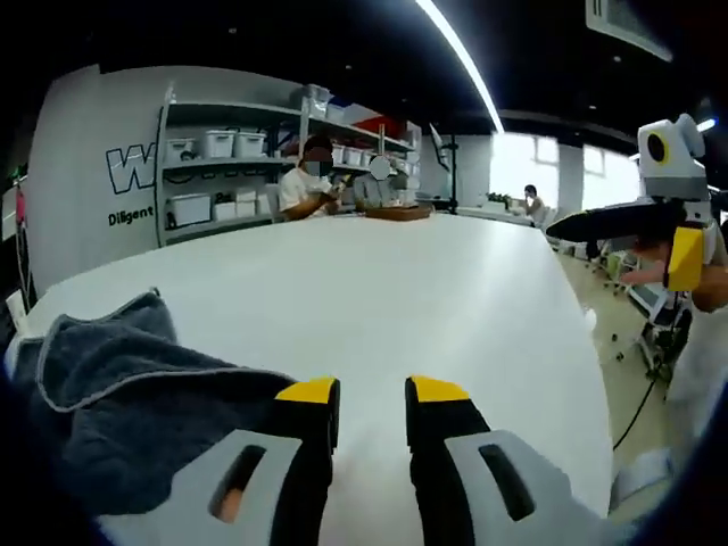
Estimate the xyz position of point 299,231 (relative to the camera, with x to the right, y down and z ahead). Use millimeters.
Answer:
(-265, -157, 895)

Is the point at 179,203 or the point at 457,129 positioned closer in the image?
the point at 179,203

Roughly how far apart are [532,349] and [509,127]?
6253 mm

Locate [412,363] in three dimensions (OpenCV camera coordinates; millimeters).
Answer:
(40, 83, 205)

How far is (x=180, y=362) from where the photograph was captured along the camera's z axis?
144 mm

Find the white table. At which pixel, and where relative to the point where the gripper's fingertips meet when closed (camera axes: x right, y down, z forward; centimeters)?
(398, 296), offset (4.7, -1.5, 22.2)

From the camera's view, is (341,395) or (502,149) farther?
(502,149)

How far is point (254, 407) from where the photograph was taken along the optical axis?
0.446ft

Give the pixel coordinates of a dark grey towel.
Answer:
(114, 398)

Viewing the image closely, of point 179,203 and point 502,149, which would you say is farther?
point 502,149

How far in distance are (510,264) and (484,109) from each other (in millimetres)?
5189

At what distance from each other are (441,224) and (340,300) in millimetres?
965

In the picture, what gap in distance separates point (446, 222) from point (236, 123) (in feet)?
8.551

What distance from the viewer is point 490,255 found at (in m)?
0.588

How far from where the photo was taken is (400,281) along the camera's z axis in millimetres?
401

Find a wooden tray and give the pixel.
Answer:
(398,211)

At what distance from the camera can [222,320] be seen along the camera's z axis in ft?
0.848

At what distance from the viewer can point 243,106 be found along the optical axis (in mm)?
1643

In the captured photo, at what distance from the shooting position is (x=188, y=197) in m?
1.660

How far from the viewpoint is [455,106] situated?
3.824 m
